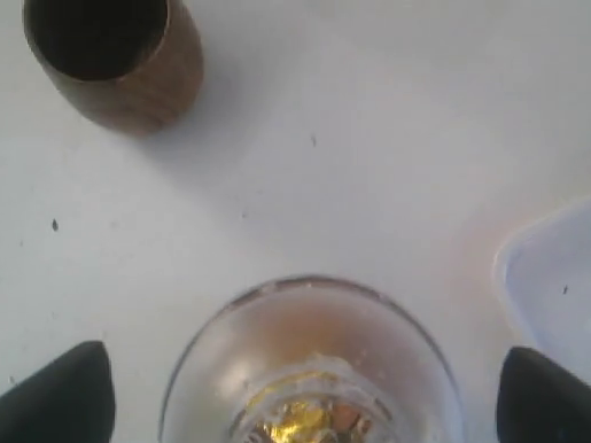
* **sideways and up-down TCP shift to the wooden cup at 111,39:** 9.4 centimetres to the left and 7.3 centimetres up
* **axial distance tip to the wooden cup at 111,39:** 20.5 centimetres
